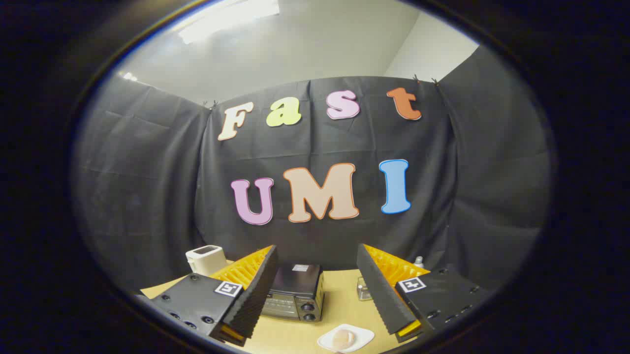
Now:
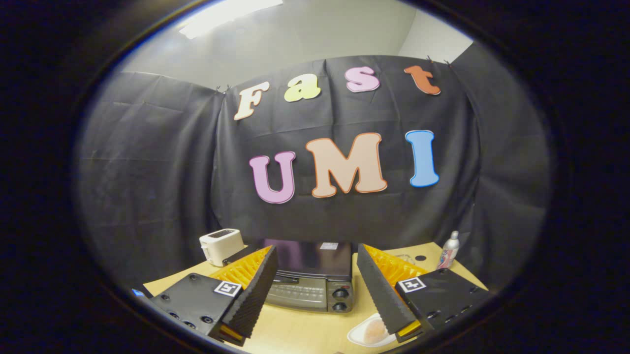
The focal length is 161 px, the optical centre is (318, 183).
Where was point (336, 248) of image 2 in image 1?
[307, 270]
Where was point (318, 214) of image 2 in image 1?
[294, 236]
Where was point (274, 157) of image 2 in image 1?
[254, 182]
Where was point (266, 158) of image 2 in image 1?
[246, 182]
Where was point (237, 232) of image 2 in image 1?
[220, 249]
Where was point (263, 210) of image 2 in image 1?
[243, 230]
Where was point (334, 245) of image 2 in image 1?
[305, 267]
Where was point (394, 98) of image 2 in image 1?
[372, 125]
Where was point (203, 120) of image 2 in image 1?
[189, 138]
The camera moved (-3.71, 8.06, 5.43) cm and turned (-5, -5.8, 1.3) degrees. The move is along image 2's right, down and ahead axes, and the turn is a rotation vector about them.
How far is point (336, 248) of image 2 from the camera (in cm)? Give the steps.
Match in image 1: (307, 270)
Lens distortion: too large to triangulate
Depth by eye ≈ 42.9 cm
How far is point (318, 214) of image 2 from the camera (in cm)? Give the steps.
Match in image 1: (294, 236)
Lens distortion: too large to triangulate
Depth by eye ≈ 77.1 cm
